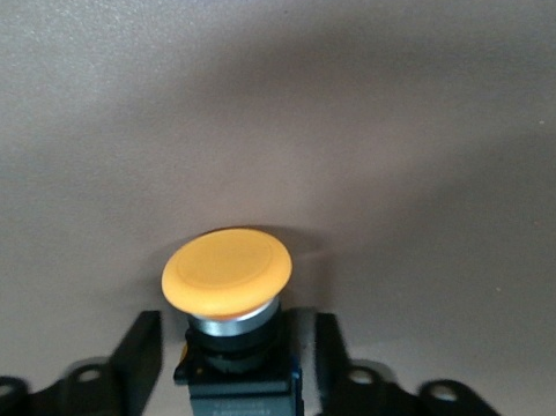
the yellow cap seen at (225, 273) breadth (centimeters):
4
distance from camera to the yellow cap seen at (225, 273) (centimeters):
13
